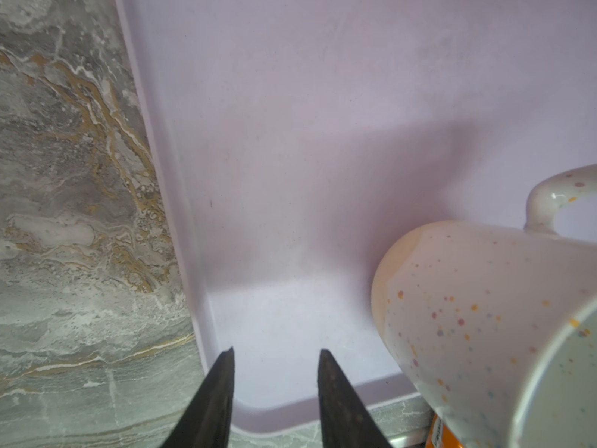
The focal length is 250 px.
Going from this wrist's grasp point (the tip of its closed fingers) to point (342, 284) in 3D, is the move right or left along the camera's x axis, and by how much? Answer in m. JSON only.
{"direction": "right", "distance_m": 0.036}

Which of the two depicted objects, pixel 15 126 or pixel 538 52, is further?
pixel 538 52

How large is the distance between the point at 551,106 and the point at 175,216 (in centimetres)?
23.6

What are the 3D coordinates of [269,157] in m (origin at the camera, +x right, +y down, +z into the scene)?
(-0.017, -0.035, 0.138)

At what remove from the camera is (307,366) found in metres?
0.17

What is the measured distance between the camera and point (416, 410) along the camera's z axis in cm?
19.7

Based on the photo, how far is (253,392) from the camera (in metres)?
0.16

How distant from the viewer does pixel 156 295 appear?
0.462 feet

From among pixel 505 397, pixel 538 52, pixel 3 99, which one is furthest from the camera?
pixel 538 52

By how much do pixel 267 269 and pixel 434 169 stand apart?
0.12m

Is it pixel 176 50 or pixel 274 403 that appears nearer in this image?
pixel 176 50

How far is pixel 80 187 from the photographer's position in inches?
4.83

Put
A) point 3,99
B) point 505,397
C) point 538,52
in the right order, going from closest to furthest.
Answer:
point 505,397
point 3,99
point 538,52

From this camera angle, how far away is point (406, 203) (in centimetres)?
16.1

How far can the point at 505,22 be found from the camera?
0.506 feet

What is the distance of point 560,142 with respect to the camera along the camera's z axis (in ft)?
0.58

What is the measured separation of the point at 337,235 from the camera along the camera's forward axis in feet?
0.51

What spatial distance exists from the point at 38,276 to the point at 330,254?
164mm

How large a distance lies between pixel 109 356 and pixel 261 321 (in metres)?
0.09

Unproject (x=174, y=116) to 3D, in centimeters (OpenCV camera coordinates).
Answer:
(-6.5, -5.2, 12.4)

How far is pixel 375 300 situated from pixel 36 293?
0.620 feet

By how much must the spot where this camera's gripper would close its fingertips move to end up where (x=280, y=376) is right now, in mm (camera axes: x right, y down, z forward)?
(-4, 43, 68)

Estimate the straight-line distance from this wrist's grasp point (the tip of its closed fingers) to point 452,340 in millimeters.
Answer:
64

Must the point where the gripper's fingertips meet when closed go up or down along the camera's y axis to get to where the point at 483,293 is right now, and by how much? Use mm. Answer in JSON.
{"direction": "up", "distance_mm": 26}

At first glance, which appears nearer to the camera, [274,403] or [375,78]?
[375,78]

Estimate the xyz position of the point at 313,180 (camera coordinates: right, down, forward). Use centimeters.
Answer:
(0.8, -2.4, 14.6)

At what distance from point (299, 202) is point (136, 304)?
0.11m
